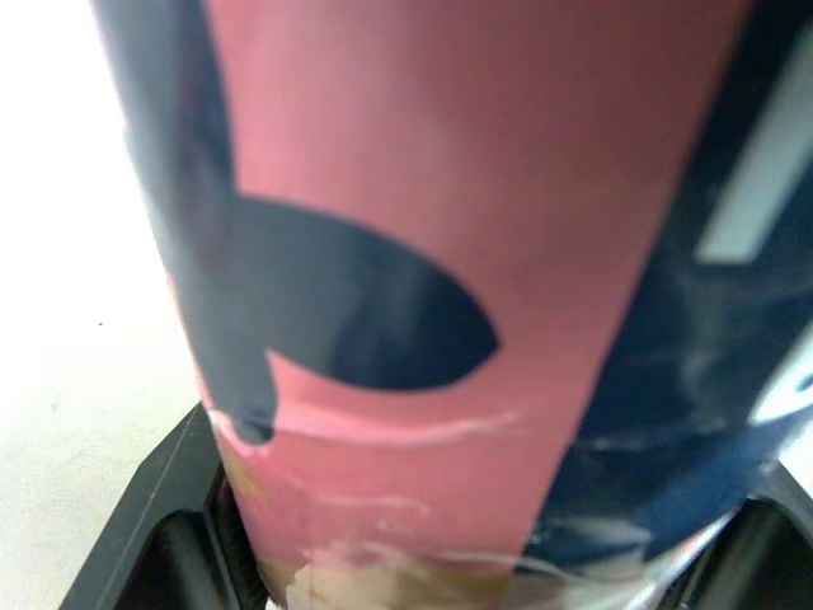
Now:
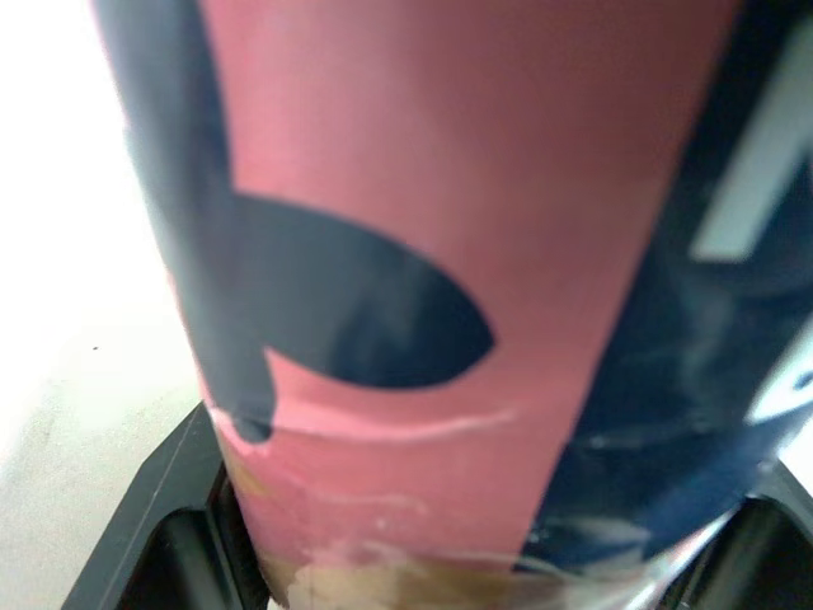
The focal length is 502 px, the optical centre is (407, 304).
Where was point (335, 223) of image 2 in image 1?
moved
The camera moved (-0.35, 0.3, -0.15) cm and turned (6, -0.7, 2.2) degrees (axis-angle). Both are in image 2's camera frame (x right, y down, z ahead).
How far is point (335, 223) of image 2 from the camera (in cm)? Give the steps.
Match in image 1: it moved, so can't triangulate
Estimated depth ≈ 4.1 cm
